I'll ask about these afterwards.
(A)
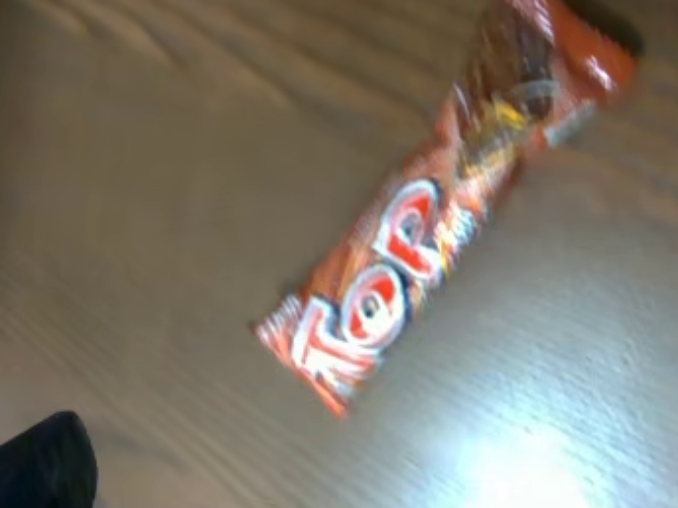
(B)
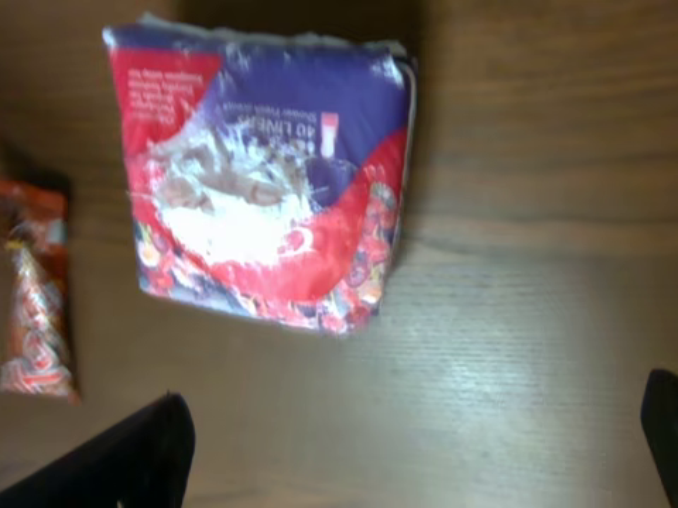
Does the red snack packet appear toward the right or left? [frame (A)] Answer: right
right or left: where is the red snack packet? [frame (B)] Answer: left
